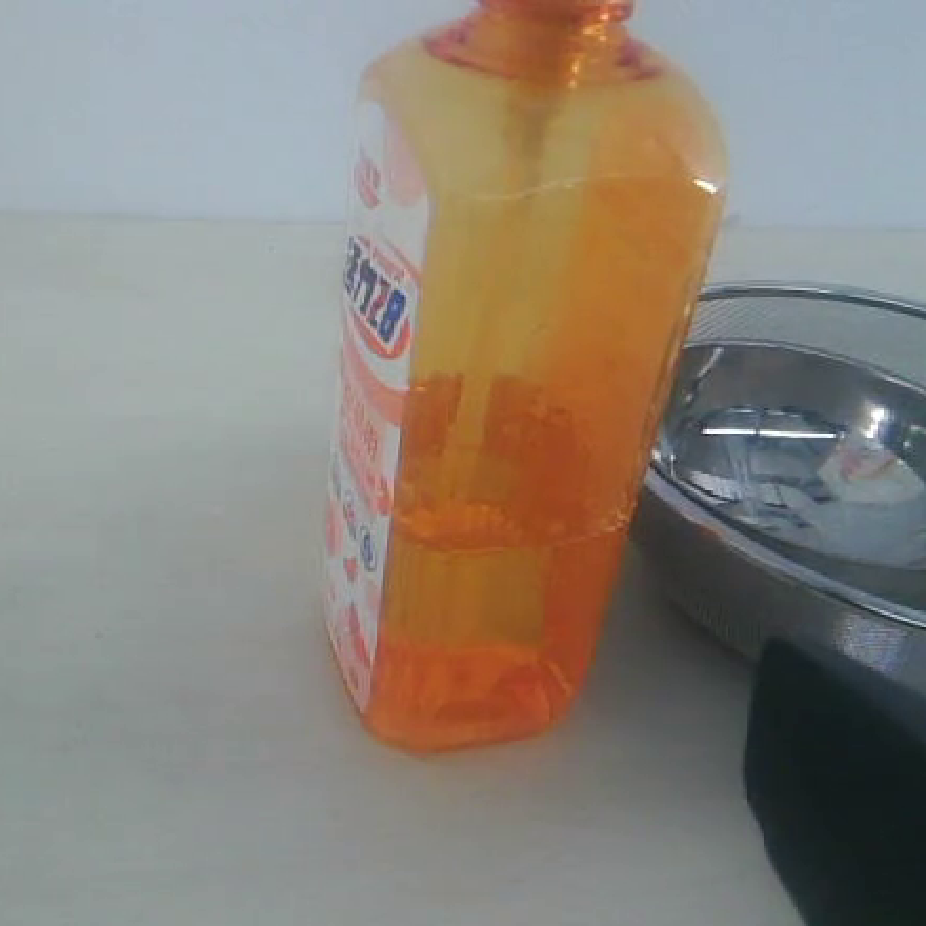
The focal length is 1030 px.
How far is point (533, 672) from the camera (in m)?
0.317
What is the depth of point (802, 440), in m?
0.417
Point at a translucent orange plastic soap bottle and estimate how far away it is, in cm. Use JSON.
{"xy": [539, 158], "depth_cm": 22.1}
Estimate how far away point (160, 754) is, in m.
0.321
